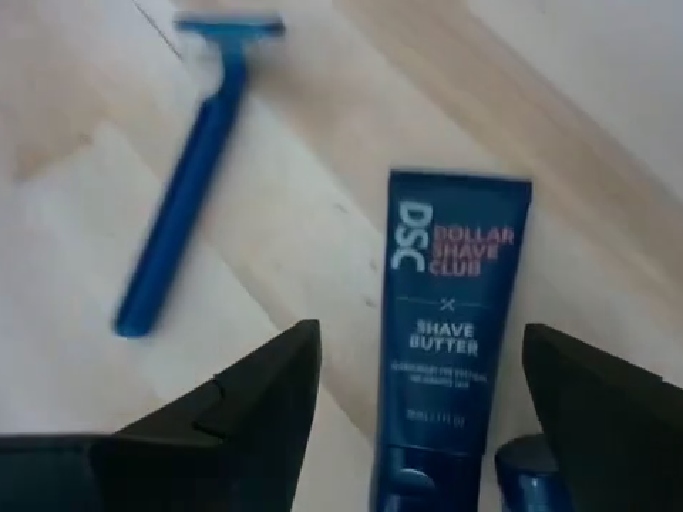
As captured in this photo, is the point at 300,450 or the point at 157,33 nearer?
the point at 300,450

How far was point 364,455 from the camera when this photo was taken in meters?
0.15

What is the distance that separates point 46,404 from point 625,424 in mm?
182

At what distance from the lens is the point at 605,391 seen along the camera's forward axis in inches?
2.78

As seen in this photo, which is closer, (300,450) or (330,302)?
(300,450)

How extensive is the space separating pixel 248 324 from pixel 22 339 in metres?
0.08

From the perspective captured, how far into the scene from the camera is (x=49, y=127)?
18.8cm

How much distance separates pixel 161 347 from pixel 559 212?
14.9cm

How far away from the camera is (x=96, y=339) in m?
0.17

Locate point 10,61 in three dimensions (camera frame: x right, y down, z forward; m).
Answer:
(-0.131, -0.077, 0.195)

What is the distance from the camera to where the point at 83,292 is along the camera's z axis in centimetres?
17.8

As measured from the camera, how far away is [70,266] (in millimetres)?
180

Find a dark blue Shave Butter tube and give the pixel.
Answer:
(448, 326)

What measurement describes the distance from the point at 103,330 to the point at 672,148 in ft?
0.70

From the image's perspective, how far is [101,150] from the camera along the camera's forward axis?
0.18 m

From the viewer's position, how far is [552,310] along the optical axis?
0.491ft

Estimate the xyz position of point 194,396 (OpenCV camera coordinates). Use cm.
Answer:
(-2.2, 2.1, 7.0)

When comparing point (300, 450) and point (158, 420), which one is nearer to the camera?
point (158, 420)
